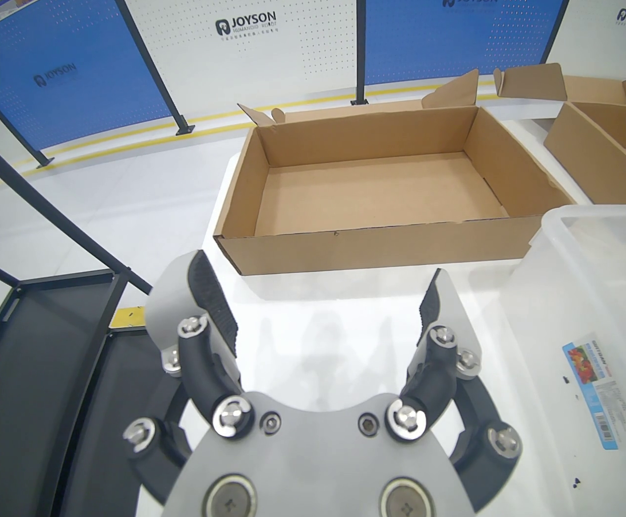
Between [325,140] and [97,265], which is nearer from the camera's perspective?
[325,140]

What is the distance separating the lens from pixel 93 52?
1.278m

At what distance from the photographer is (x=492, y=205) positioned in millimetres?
290

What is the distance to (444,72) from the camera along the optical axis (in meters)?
1.809

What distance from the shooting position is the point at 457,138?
34.5 centimetres

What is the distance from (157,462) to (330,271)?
211 millimetres

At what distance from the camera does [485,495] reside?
53 mm

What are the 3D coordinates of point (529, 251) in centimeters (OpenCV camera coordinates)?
(16.4, -0.5, 17.4)

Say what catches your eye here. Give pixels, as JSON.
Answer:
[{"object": "clear plastic bin", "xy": [558, 293]}]

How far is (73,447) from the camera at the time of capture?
56.4 cm

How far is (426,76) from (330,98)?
78.0 centimetres

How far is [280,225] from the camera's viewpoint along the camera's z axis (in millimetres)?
298

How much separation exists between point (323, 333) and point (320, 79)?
85.06 inches

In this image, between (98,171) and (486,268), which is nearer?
(486,268)

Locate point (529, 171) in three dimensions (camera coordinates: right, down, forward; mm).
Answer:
(226, -91, 237)

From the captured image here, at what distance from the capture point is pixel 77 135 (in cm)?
166.7

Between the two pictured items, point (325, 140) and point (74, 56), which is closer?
point (325, 140)

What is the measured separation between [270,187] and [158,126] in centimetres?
205.7
